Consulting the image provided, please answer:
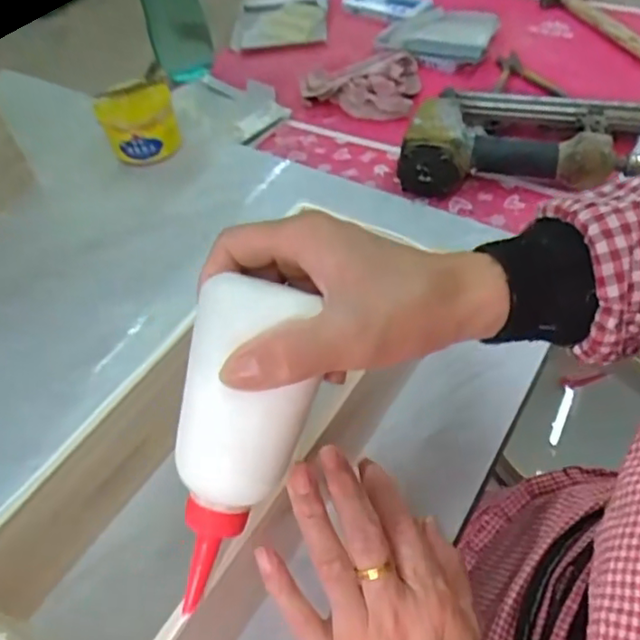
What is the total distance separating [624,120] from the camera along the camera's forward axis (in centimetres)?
62.3

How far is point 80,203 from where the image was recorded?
61.5 centimetres

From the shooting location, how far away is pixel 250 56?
0.85 m

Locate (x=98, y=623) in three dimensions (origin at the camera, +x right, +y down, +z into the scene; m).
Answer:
(-0.137, 0.188, 0.374)

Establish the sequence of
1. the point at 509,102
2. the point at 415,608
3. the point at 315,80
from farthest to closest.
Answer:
the point at 315,80 → the point at 509,102 → the point at 415,608

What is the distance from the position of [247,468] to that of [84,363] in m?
0.29

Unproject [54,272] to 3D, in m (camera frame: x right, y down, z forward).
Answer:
(-0.252, -0.045, 0.574)

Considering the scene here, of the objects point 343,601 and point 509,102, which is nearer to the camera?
point 343,601

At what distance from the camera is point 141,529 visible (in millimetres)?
408

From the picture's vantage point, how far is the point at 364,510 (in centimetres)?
31.1

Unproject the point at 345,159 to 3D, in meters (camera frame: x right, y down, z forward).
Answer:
(0.029, -0.180, 0.679)

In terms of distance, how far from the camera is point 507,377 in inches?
16.88

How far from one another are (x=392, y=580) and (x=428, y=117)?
43.8 centimetres

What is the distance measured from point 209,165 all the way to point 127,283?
17.5 cm

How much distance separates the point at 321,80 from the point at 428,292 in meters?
0.56

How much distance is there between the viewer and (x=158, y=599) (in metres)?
0.39

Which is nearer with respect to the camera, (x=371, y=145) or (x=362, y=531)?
(x=362, y=531)

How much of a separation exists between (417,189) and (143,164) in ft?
0.98

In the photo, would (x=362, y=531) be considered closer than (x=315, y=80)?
Yes

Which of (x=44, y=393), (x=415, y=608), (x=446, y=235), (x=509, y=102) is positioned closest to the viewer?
(x=415, y=608)

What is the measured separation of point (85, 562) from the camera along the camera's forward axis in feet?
1.29

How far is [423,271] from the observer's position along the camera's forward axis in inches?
10.59

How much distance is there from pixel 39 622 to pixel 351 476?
217mm
